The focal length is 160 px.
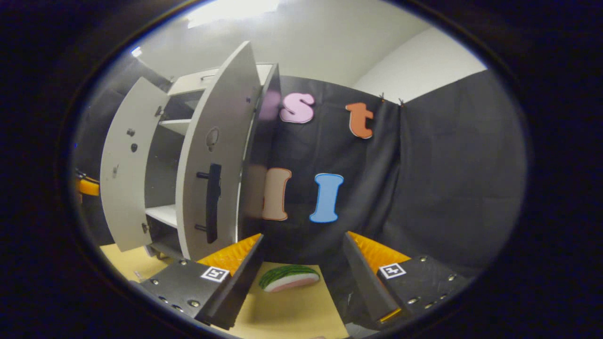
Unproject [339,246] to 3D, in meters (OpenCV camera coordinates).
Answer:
(0.232, 0.515, 0.813)

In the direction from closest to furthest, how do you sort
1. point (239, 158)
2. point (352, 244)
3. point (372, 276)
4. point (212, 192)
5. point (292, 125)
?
1. point (372, 276)
2. point (352, 244)
3. point (212, 192)
4. point (239, 158)
5. point (292, 125)

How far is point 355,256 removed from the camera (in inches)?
4.06

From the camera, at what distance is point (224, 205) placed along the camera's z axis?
0.325 metres

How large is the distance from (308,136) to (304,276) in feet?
2.674

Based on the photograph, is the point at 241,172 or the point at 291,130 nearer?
the point at 241,172

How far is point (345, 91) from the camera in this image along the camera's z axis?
2.752ft

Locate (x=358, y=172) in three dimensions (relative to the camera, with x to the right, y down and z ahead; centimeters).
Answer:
(32.8, -0.4, 83.4)

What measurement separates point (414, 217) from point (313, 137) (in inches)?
30.56

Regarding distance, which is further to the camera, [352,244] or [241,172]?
[241,172]

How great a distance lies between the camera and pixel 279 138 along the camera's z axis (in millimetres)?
781

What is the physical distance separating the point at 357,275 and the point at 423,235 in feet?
2.634

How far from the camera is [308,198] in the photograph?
31.71 inches

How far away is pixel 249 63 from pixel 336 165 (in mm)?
688

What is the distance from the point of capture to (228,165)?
322 mm

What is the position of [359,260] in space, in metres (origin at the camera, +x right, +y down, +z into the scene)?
(0.044, 0.077, 0.093)

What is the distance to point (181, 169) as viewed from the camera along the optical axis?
0.164 metres

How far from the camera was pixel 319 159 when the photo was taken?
2.644ft

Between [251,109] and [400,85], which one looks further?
[400,85]

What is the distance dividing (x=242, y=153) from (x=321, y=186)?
51.0cm

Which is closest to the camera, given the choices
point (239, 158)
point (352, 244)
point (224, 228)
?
point (352, 244)

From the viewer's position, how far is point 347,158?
0.825 meters

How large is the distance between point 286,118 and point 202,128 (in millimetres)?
651
